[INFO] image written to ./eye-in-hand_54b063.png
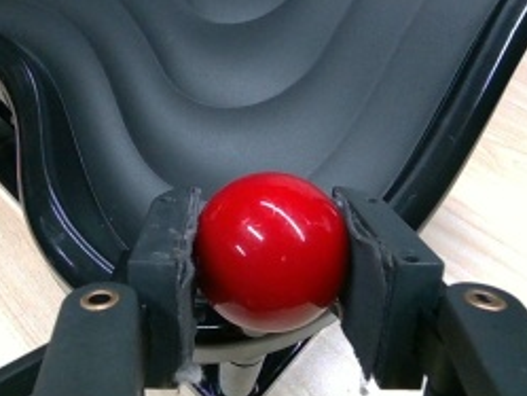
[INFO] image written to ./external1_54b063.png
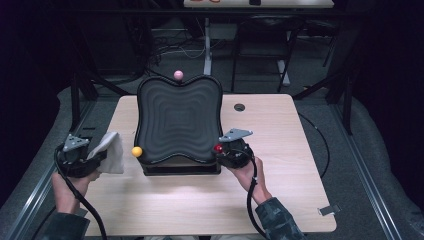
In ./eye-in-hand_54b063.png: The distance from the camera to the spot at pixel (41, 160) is 13 centimeters.
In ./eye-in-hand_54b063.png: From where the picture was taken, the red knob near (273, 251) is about 8 centimeters away.
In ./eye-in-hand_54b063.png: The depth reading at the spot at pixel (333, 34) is 16 centimeters.
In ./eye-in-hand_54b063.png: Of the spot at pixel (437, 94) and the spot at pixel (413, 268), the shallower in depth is the spot at pixel (413, 268).
